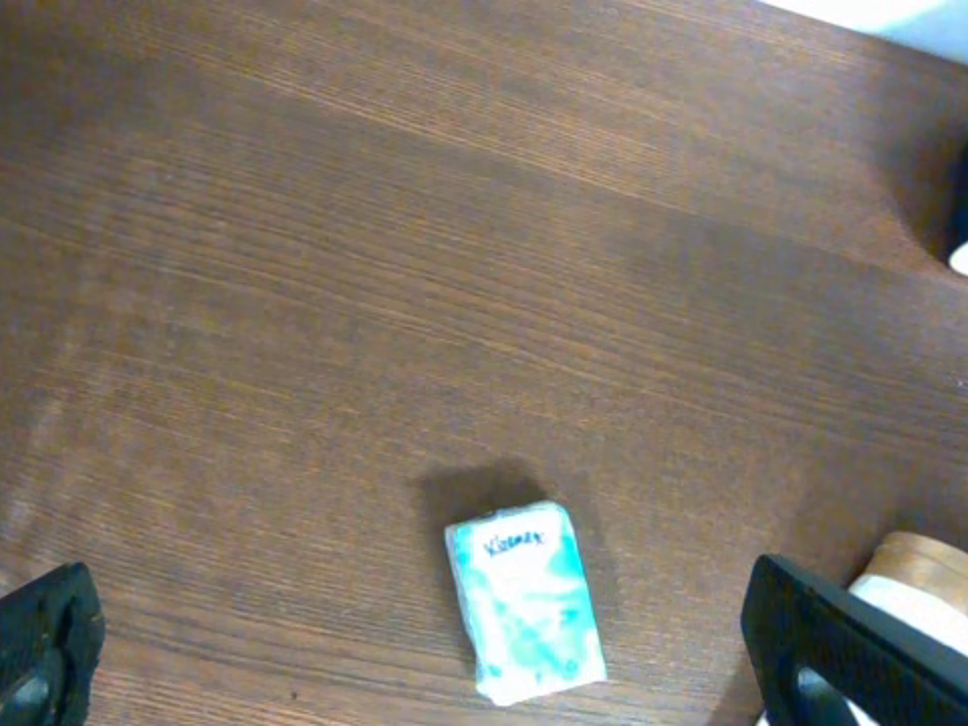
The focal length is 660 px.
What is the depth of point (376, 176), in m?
0.337
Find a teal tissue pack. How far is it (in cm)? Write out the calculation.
Location: (513, 551)
Edges: (464, 616), (588, 590)
Size in the image = √((588 - 464)² + (616 - 590)²) = 127 px
Real size ≈ 5.4 cm
Depth = focal length · real size / size in the image = 660 · 5.4 / 127 = 28.1 cm
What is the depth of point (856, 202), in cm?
37.0
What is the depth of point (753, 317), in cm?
34.7
